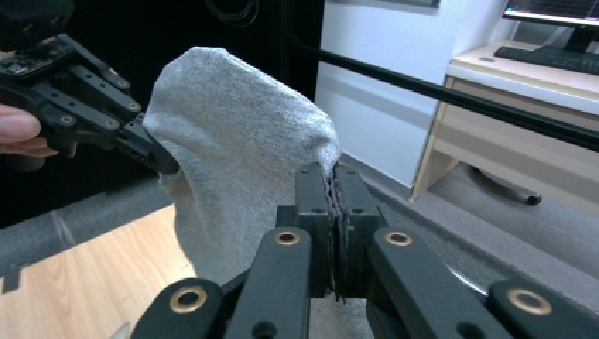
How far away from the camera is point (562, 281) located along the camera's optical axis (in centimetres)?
122.7

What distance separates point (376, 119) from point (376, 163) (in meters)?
0.253

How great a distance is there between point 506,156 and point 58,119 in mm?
1429

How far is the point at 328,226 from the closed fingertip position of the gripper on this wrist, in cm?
3.3

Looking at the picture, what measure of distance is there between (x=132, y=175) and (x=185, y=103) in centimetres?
160.0

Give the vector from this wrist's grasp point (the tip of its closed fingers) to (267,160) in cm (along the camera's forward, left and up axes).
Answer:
(3.9, 2.4, 1.1)

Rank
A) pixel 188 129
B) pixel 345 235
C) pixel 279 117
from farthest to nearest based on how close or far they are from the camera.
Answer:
pixel 188 129 > pixel 279 117 > pixel 345 235

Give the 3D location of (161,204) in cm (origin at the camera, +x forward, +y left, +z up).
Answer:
(152.6, 68.4, -17.4)

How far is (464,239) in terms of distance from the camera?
55.10 inches

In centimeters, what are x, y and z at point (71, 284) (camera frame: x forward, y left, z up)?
(49.0, 36.6, -18.6)

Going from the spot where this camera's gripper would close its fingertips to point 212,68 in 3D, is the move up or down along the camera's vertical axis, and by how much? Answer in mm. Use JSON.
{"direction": "up", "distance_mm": 60}

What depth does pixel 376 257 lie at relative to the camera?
0.221 feet

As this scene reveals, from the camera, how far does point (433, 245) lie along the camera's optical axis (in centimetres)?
136.9

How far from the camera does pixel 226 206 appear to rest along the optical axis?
0.619ft

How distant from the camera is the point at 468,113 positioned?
50.22 inches

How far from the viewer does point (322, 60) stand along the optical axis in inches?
52.47

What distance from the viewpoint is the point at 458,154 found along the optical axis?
137.3 centimetres

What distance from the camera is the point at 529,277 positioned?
123.8 cm

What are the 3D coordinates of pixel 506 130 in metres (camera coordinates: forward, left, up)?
(1.191, -0.811, 0.151)

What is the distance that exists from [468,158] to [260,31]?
45.37 inches

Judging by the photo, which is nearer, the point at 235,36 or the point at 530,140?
the point at 530,140

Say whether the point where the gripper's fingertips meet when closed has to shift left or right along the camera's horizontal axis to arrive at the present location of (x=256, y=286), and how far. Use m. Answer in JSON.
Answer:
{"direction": "left", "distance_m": 0.016}

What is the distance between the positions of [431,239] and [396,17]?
994 millimetres

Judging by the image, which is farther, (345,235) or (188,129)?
(188,129)

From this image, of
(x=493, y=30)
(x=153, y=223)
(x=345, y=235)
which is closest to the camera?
(x=345, y=235)

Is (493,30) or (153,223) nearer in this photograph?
(153,223)

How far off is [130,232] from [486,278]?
1.293m
